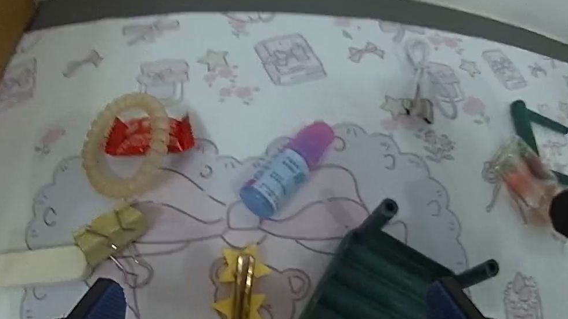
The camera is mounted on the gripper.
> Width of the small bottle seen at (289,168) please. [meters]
I'd estimate 0.02 m.
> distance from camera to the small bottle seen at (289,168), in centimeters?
That's 16 cm.
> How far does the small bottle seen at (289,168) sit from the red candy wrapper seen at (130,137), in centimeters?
It's about 8 cm.
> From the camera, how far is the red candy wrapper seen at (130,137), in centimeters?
The red candy wrapper seen at (130,137) sits about 16 cm away.
